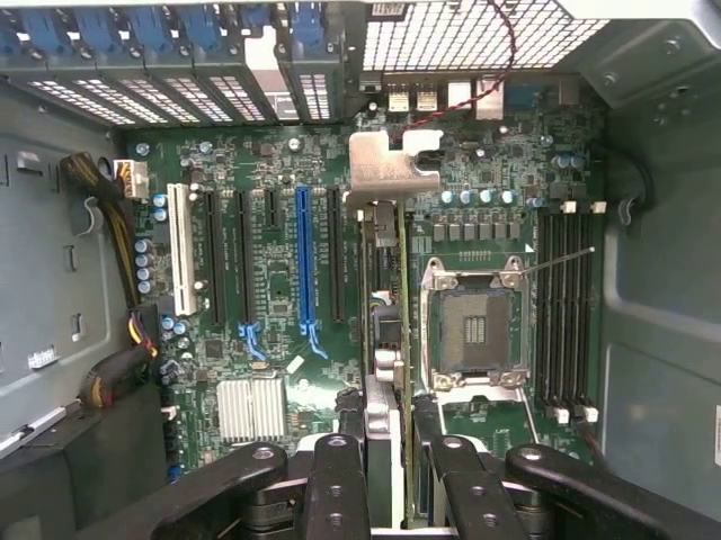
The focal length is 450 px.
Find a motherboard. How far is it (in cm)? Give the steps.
Location: (282, 286)
Opposite edges: (139, 288), (599, 273)
Size in pixels = √((599 - 139)² + (288 - 273)²) = 460 px
True size ≈ 31.7 cm
Distance from the camera = focal length × true size / size in pixels = 450 × 31.7 / 460 = 31.0 cm
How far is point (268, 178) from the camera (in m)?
0.30
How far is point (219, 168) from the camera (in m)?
0.29
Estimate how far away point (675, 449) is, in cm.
24.8
